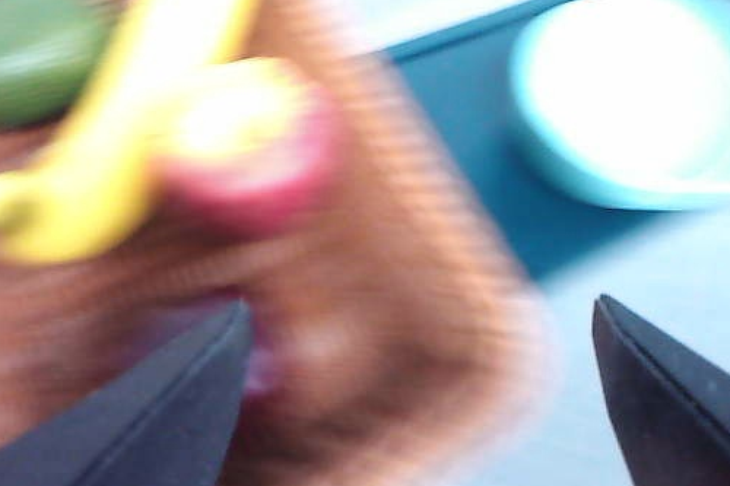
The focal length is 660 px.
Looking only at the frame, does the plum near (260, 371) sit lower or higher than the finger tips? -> lower
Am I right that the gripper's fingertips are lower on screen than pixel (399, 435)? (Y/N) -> N
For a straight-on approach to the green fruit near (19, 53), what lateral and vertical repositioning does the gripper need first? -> left 17.5 cm / up 1.3 cm
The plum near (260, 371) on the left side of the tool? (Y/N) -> Y
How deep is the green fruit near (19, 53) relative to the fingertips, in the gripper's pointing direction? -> 18.0 cm
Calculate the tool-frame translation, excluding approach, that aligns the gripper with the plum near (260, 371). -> left 5.9 cm / down 8.3 cm
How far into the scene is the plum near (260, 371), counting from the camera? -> 23.6 cm
